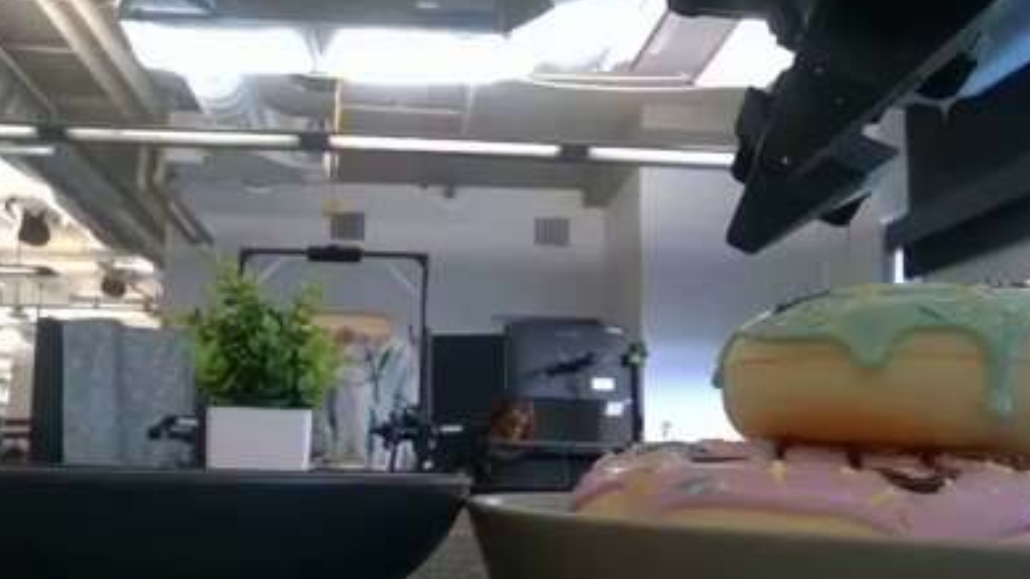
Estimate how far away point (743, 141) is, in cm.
34.2
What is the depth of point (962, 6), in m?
0.250
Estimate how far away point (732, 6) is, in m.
0.337
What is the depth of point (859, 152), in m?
0.314
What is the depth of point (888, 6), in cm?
26.4
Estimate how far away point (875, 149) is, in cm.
31.5
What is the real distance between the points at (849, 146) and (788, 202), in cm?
3.7
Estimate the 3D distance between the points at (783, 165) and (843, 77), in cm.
3.1
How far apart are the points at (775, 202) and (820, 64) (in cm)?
5.5
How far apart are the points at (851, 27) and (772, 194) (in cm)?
6.0
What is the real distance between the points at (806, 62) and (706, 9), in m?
0.095
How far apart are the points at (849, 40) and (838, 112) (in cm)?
2.5
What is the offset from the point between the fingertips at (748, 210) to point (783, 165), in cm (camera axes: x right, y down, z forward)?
0.1, -0.9, -2.2
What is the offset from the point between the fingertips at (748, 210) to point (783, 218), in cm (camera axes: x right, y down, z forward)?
2.0, -0.1, 2.0
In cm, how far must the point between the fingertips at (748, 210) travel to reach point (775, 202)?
3.0
